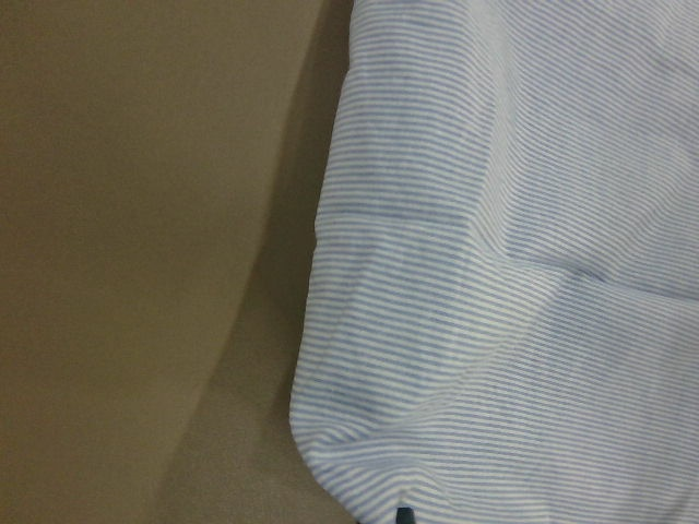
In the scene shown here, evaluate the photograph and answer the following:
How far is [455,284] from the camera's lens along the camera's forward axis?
7.21 inches

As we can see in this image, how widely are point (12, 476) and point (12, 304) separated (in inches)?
2.27

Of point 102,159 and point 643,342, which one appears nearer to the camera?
point 102,159

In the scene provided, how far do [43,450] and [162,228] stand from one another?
8.4 centimetres

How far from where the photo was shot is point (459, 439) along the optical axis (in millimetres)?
193

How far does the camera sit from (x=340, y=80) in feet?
0.65

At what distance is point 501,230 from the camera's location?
0.676 feet

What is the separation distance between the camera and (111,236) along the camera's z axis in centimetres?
17.4

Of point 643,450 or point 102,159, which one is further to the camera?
point 643,450

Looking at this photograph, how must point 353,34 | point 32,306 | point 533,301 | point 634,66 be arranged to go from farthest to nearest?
point 634,66
point 533,301
point 353,34
point 32,306

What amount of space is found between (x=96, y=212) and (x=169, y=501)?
0.350 ft

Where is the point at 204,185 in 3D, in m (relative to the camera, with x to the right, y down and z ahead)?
(-0.052, -0.029, 0.183)

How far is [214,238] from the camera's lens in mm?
185

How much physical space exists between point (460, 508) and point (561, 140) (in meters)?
0.16

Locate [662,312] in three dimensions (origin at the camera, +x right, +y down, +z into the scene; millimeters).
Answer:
(154, 23, 249)

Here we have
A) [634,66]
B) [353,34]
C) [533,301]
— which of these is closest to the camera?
[353,34]

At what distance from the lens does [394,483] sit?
0.527 ft

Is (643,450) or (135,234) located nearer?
(135,234)

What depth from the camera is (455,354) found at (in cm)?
18.2

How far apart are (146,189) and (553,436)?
0.20m

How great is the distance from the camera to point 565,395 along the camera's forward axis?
0.23m

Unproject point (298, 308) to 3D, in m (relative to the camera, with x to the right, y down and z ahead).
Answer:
(-0.020, 0.017, 0.198)

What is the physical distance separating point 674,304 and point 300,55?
214mm
